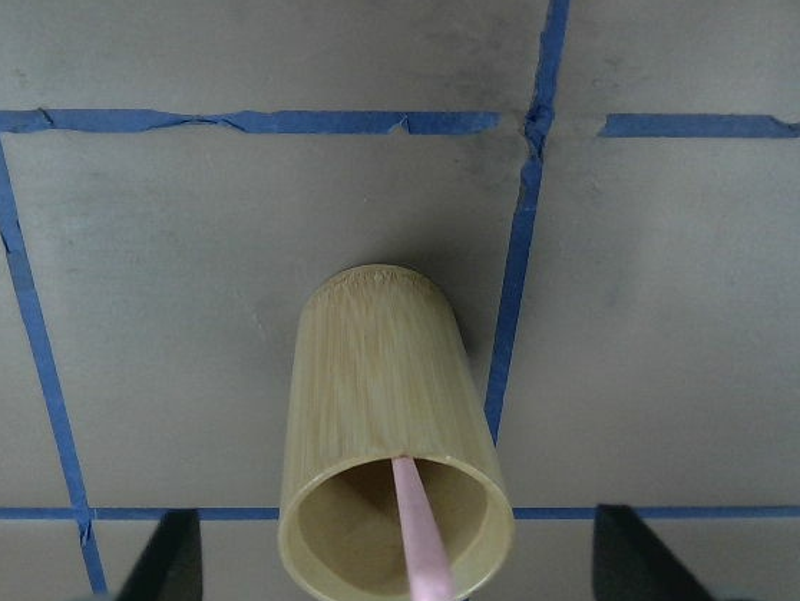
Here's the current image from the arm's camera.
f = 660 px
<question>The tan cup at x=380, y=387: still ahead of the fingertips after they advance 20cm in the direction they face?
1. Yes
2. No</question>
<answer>2.</answer>
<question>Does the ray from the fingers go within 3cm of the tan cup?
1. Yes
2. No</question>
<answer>1.</answer>
